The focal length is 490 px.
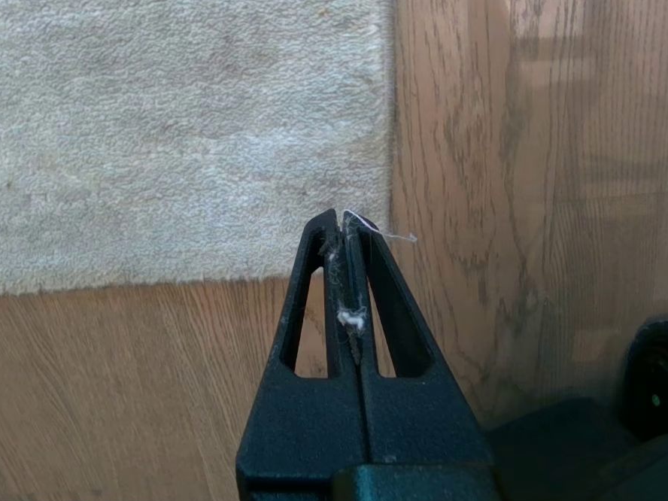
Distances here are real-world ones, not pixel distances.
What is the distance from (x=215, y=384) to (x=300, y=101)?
12.59 inches

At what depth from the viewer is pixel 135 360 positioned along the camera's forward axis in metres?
0.512

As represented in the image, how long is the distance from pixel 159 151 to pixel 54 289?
0.616 feet

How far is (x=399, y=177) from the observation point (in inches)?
17.39

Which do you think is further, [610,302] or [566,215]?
[610,302]

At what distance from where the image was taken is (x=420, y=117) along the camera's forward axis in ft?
1.382

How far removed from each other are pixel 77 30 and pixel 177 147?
11.8 cm

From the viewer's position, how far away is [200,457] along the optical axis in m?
0.570

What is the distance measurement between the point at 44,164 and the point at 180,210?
127 mm

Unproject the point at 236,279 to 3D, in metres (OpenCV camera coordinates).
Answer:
(-0.092, 0.028, 0.444)

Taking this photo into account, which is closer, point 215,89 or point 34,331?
point 215,89

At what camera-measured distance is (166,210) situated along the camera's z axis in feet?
1.410

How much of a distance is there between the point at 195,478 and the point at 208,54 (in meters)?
0.491

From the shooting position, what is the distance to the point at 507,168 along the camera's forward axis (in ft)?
1.447

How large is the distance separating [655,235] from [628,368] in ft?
0.442

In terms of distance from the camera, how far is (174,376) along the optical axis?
0.521 meters

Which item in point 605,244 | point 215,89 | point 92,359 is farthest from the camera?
point 92,359

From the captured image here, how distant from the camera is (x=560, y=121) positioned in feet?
1.397

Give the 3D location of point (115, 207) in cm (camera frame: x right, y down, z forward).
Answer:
(-20.2, -3.9, 43.0)

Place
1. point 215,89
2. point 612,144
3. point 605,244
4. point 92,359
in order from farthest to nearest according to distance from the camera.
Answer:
1. point 92,359
2. point 605,244
3. point 612,144
4. point 215,89

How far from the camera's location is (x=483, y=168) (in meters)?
0.440

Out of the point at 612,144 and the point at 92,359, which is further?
the point at 92,359

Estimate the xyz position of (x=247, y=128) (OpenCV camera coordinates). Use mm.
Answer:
(-74, -102, 404)
